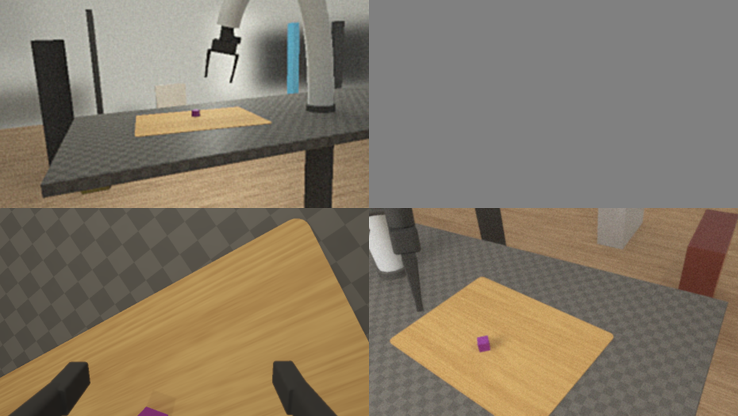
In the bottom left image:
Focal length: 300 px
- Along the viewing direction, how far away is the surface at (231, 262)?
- 23.8 cm
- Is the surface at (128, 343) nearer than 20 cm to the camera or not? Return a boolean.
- False
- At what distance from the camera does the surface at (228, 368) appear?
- 25.0 cm
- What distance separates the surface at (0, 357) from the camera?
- 32.4 cm
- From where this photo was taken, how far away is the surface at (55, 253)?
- 28.8 cm
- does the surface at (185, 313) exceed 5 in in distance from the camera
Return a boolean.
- True
